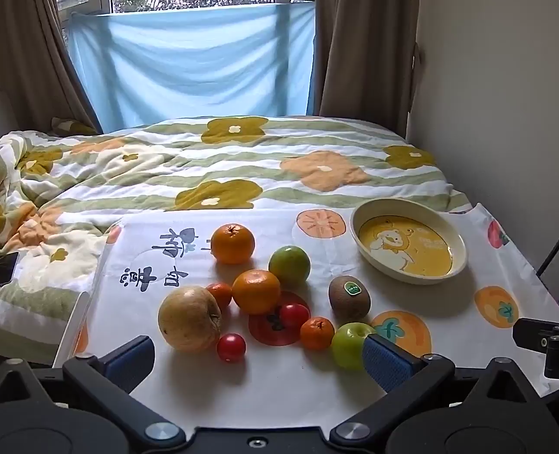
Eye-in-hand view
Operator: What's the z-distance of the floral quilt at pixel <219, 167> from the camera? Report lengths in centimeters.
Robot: It's 107.1 cm away.
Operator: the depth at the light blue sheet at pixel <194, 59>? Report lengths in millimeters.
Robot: About 1503 mm from the camera.
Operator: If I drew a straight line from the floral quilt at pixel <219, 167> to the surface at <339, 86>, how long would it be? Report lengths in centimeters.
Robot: Best guess: 86.7 cm.
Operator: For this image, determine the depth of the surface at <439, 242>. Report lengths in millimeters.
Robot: I'd say 506 mm.
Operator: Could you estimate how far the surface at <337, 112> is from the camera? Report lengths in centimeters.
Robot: 162.6 cm or so.
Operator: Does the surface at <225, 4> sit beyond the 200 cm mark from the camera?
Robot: No.
